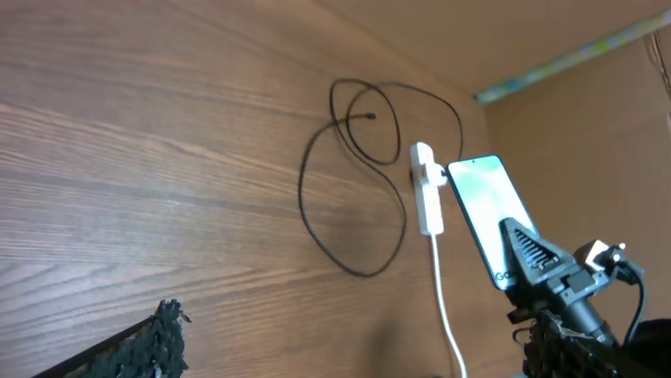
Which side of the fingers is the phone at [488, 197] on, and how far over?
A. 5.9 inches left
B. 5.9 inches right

B

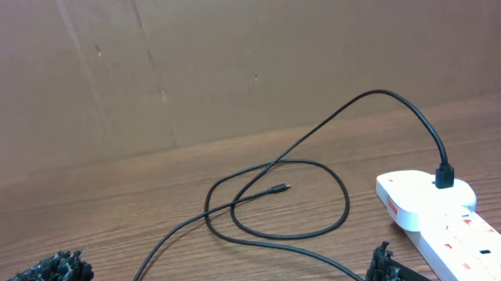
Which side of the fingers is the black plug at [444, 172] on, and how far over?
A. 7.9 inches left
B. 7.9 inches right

B

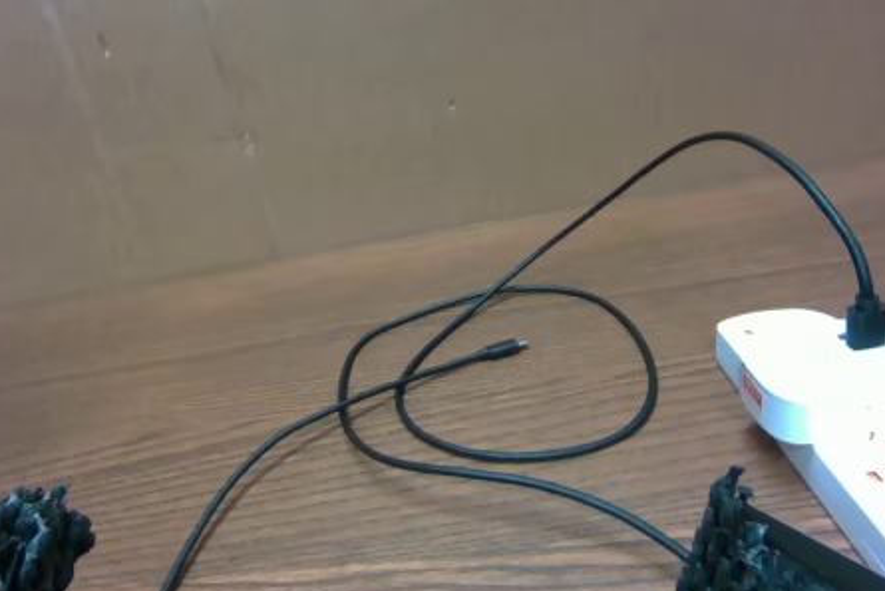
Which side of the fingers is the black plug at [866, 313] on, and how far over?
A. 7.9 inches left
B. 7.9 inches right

B

